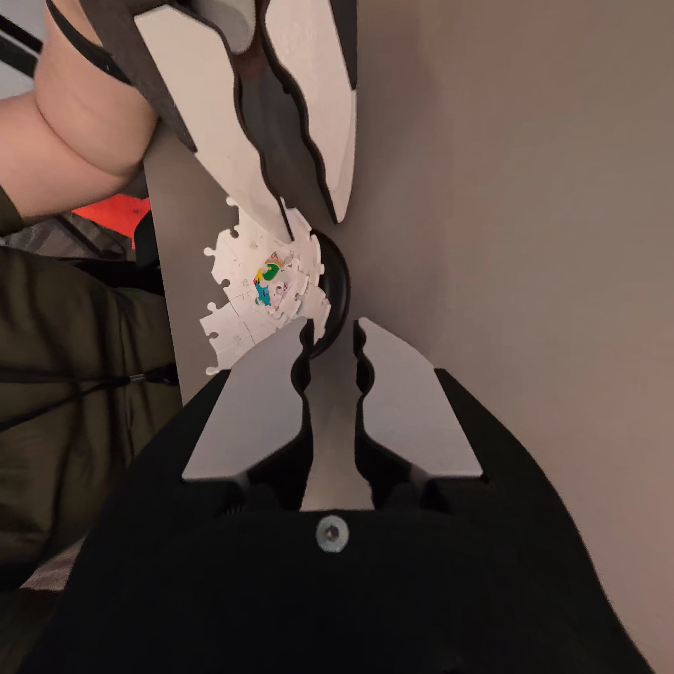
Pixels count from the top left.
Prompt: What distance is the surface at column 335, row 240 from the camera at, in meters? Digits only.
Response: 0.175

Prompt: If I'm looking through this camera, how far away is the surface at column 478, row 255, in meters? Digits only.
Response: 0.134

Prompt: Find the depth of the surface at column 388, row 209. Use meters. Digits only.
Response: 0.157

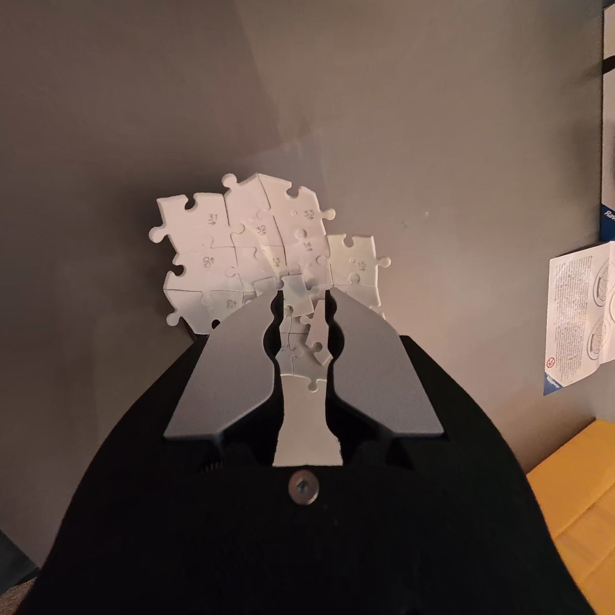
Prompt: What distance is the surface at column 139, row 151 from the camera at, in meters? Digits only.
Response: 0.120

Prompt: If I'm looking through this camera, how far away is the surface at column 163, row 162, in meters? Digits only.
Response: 0.124

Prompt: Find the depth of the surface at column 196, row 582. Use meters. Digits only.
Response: 0.039

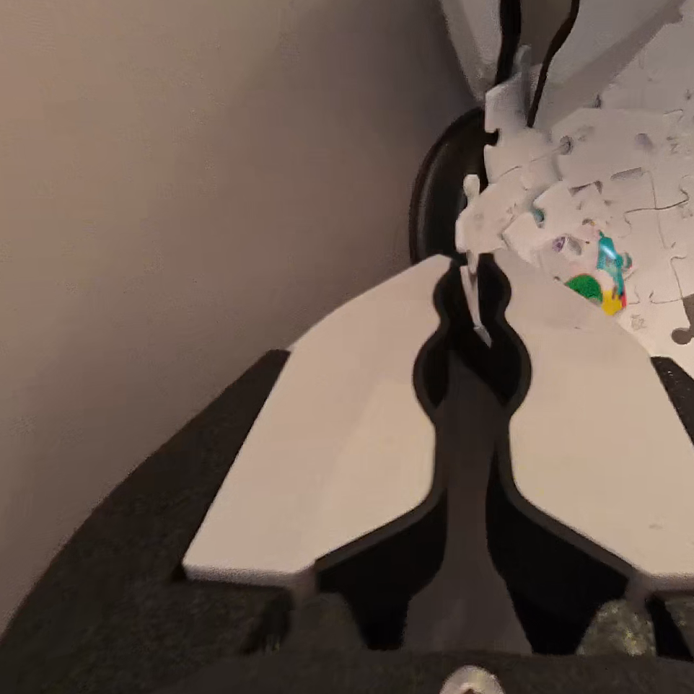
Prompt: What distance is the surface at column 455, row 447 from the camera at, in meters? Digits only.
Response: 0.157

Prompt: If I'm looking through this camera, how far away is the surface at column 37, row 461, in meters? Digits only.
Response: 0.129

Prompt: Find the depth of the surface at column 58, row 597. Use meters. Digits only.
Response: 0.071

